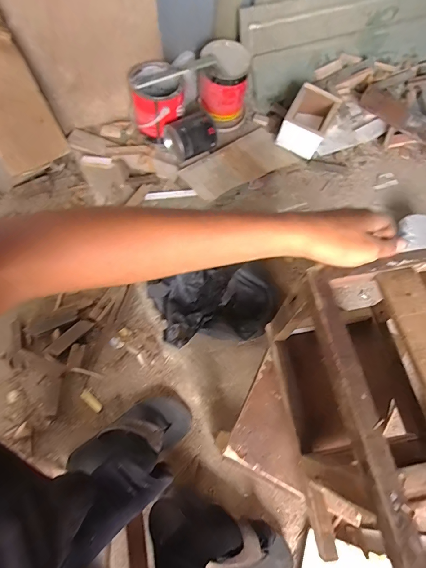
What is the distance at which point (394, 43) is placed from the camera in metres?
1.22

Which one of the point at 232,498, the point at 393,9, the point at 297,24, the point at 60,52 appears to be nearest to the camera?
the point at 232,498

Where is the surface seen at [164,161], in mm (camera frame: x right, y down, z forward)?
(-145, -366, 979)

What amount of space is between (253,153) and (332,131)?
0.968 feet

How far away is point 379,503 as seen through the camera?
28.8 centimetres

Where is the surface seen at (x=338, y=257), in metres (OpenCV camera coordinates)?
(0.118, -0.025, 0.308)

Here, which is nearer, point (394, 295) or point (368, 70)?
point (394, 295)

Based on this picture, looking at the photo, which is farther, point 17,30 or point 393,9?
point 393,9

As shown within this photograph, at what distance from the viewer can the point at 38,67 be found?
2.816 ft

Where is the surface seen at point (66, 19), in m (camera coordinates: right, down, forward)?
(-0.369, -0.668, 0.823)

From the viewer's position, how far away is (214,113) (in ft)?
3.55

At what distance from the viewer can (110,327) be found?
0.81 m

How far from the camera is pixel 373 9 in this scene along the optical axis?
3.672ft

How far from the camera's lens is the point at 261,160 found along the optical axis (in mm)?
1016

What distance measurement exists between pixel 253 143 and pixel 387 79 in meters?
0.60

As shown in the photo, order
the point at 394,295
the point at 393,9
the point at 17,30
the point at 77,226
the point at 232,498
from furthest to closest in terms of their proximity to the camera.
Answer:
the point at 393,9, the point at 17,30, the point at 232,498, the point at 394,295, the point at 77,226

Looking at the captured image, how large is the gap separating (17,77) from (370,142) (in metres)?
1.03

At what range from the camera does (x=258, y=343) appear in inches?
31.21

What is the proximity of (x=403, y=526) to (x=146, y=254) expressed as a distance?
314mm

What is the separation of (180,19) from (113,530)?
122.7cm

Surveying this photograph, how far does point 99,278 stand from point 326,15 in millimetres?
1264

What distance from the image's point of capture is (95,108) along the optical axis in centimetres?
101.1
